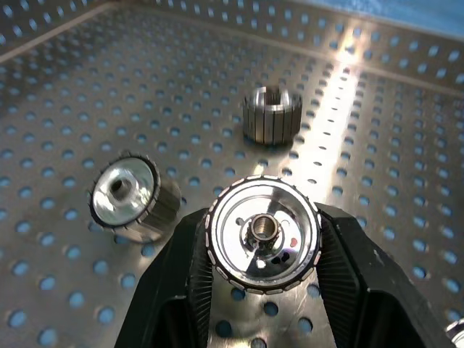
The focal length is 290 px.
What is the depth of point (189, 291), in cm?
6.7
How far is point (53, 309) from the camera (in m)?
0.124
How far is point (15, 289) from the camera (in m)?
0.128
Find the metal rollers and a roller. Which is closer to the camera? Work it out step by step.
Metal rollers: pixel (262, 234), depth ≈ 9.5 cm
Roller: pixel (133, 196), depth ≈ 12.8 cm
Compare the depths: 9.5 < 12.8
Closer: metal rollers
